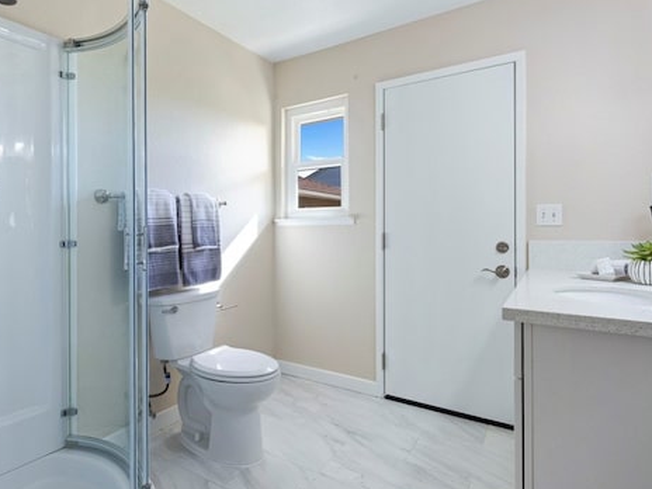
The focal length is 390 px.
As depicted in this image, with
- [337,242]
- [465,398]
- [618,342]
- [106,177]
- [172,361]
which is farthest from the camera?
[337,242]

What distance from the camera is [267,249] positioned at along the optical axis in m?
2.82

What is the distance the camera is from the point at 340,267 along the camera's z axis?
8.64 ft

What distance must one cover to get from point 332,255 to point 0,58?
1.93 metres

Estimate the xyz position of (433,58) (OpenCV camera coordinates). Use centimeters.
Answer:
(61, -107, 230)

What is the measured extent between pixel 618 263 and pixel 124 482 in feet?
6.82

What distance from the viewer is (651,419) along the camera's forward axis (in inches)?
35.6

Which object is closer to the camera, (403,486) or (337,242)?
(403,486)

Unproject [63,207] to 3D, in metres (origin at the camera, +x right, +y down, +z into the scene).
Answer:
(-1.08, -0.15, 1.56)

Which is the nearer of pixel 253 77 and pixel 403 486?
pixel 403 486

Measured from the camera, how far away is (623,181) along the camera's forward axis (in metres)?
1.87

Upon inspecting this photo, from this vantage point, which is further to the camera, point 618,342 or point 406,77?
point 406,77

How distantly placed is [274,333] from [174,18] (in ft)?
6.86

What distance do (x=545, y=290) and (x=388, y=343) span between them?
124 cm

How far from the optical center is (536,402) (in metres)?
1.01

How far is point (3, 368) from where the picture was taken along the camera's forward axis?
55.1 inches

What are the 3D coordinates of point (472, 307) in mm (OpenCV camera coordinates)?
(791, 339, 2197)

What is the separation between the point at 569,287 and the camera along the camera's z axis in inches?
58.8

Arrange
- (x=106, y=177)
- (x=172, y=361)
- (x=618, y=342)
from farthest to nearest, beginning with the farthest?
(x=172, y=361) → (x=106, y=177) → (x=618, y=342)

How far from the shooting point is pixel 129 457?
1.37 m

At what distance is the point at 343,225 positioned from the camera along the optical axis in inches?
103

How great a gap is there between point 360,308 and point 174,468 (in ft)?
4.45

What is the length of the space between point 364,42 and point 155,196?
164 centimetres
